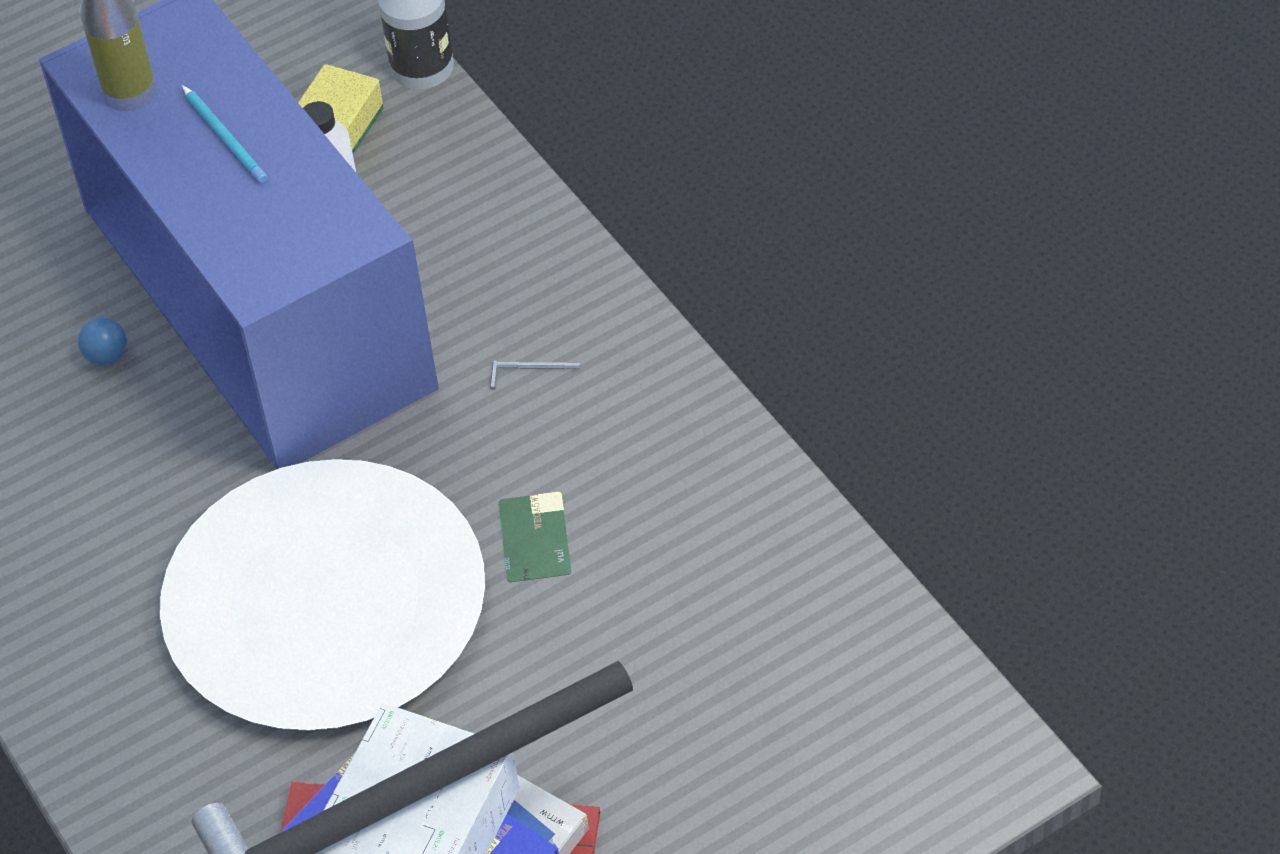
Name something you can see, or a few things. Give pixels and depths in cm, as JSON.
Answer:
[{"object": "pen", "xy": [225, 135], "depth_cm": 247.7}, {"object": "plate", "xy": [322, 594], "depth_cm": 243.1}]

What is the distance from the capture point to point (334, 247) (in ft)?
7.89

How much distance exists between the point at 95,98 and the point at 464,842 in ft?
2.59

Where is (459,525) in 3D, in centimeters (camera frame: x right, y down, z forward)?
(-15.1, 8.3, 245.2)

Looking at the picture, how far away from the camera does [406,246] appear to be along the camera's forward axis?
2406mm

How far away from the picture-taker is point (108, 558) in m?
2.47

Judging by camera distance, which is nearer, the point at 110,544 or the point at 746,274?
the point at 110,544

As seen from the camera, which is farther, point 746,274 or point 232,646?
point 746,274

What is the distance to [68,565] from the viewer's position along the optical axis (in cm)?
246.8

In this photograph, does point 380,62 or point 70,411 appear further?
point 380,62

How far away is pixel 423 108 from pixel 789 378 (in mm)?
989

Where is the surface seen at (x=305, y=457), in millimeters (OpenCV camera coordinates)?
(-288, 26, 2519)

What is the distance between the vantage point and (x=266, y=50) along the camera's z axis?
282.9cm

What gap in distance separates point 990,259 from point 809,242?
0.766ft

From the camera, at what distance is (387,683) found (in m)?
2.37

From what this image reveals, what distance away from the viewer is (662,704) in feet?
7.72

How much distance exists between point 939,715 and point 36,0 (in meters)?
1.20

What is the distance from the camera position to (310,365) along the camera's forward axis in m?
2.44
